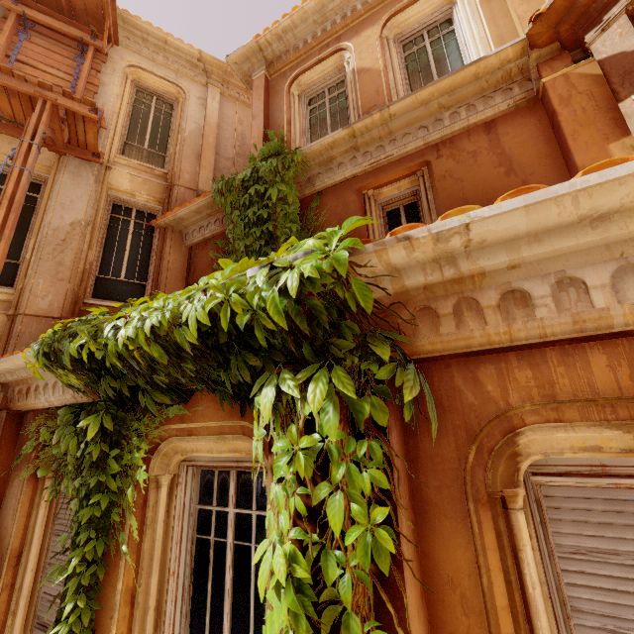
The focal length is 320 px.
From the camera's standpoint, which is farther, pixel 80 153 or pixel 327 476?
pixel 80 153

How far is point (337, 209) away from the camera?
5.80 meters

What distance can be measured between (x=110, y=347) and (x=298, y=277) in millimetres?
1915

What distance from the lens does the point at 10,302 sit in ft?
19.4

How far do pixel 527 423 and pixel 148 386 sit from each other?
9.32 feet

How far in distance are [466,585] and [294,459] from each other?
1.09 m

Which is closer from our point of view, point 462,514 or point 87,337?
point 462,514

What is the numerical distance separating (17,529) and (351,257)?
206 inches

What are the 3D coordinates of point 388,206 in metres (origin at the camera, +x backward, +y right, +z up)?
(-5.75, 1.30, 2.00)

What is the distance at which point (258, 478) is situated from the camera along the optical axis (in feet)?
9.60

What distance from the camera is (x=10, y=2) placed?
6984 millimetres

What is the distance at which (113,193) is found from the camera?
7496 millimetres

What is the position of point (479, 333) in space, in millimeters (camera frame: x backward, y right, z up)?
(-1795, 923, -93)

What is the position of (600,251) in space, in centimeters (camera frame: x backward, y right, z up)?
(-157, 141, 33)

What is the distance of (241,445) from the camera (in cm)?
274

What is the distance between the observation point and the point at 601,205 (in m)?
1.39

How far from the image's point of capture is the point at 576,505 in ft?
5.67

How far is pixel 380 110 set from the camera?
5137mm

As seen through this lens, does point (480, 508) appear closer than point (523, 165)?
Yes

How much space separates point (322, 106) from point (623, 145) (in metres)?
5.76

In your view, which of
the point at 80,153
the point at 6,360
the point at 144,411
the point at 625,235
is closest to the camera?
the point at 625,235

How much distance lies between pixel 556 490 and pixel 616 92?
173 inches

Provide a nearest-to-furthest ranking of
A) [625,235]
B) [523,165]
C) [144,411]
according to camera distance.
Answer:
[625,235] < [144,411] < [523,165]
